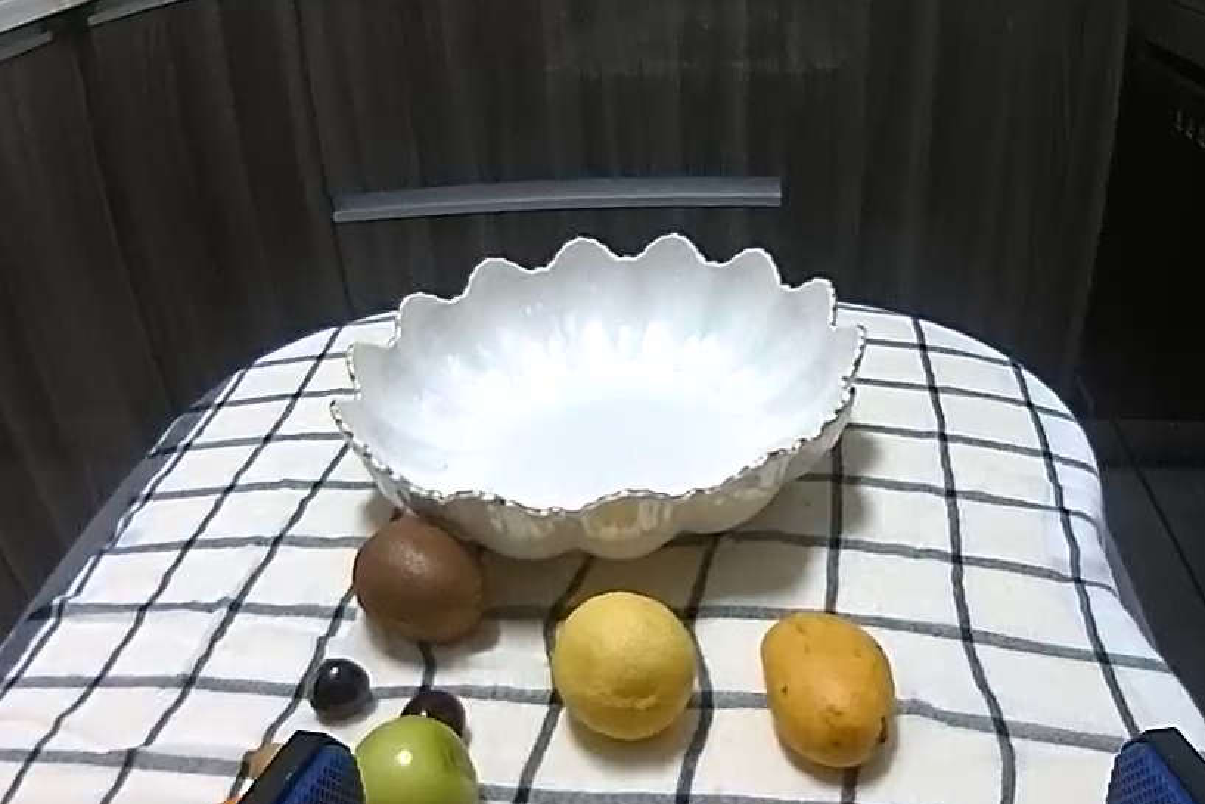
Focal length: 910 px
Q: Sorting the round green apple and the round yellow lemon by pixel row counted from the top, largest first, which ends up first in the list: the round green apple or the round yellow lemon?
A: The round green apple
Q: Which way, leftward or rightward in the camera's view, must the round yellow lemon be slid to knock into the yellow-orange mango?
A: Rightward
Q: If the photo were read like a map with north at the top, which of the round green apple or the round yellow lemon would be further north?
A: The round yellow lemon
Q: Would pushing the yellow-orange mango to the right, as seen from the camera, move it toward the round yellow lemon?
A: No
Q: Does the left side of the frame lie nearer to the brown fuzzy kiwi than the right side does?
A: Yes
